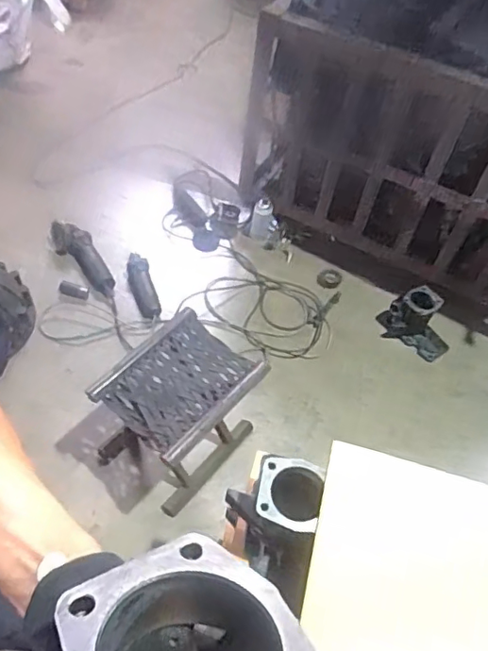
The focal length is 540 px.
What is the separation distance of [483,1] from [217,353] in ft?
3.211

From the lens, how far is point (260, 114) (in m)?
1.762

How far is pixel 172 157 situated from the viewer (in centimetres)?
207.8

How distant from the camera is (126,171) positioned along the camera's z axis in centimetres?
196.3

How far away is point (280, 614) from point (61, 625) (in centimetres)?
9.1

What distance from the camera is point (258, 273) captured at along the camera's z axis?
5.694ft

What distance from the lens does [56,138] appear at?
6.427 feet

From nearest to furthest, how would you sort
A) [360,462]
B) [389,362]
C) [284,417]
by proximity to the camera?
[360,462]
[284,417]
[389,362]

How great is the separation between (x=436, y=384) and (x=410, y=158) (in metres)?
0.621

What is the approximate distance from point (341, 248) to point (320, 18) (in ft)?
2.117

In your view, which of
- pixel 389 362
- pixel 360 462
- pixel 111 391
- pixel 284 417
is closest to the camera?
pixel 360 462

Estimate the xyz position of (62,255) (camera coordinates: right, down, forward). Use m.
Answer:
(-0.593, -0.219, 1.679)

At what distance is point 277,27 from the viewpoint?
4.961 ft

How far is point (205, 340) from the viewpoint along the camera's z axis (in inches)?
47.77

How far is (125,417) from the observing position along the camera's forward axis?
43.15 inches

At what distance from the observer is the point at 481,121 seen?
133.2 centimetres

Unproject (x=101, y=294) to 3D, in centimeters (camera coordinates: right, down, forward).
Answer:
(-44.8, -8.8, 161.0)

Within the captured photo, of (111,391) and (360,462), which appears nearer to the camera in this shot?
(360,462)

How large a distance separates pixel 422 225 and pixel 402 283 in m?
0.200

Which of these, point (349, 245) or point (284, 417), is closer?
point (284, 417)

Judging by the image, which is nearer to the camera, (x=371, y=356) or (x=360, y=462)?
(x=360, y=462)

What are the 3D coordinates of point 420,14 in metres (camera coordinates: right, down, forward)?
(0.415, -0.752, 1.396)

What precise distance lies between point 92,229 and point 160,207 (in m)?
0.262
